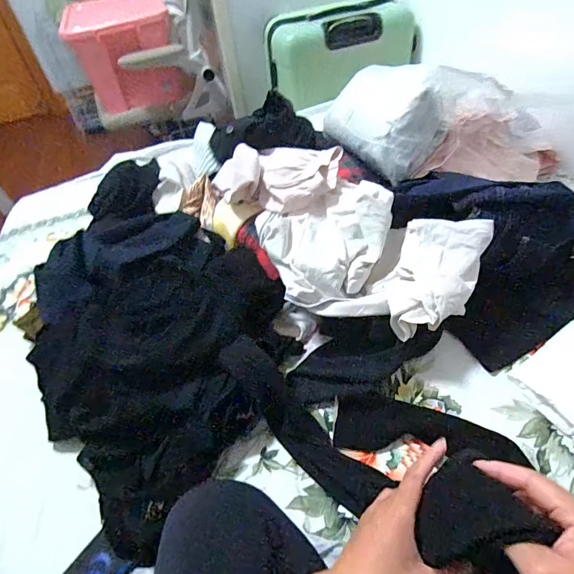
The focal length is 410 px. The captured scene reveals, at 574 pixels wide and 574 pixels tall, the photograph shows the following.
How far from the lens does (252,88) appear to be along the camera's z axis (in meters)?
1.543

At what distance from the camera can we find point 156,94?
1580 millimetres

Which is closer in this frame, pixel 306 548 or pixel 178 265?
pixel 306 548

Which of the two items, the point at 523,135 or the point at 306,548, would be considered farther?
the point at 523,135

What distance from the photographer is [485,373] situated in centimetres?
67.1

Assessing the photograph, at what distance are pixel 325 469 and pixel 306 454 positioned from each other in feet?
0.119

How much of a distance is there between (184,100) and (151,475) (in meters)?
1.468

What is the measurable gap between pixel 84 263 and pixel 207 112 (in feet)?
3.877

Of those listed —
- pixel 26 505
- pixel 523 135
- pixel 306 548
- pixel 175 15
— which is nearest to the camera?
pixel 306 548

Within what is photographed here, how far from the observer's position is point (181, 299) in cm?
68.8

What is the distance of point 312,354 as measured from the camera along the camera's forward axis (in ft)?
2.395

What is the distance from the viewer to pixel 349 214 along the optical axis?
695mm

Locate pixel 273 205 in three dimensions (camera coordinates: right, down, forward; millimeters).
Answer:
(-26, -151, 762)

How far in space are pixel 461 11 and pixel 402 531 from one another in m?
1.603

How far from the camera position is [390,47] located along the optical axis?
51.62 inches

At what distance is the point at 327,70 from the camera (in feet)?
4.251

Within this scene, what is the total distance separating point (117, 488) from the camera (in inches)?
23.48

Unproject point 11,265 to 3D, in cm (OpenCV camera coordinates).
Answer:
(-67.3, -5.3, 101.4)

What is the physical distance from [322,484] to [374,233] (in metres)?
0.394

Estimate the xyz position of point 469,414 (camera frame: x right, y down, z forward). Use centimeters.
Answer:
(28.3, 19.8, 63.0)

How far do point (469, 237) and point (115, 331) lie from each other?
587mm

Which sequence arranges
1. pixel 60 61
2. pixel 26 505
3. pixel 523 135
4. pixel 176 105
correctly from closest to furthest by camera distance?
1. pixel 26 505
2. pixel 523 135
3. pixel 176 105
4. pixel 60 61
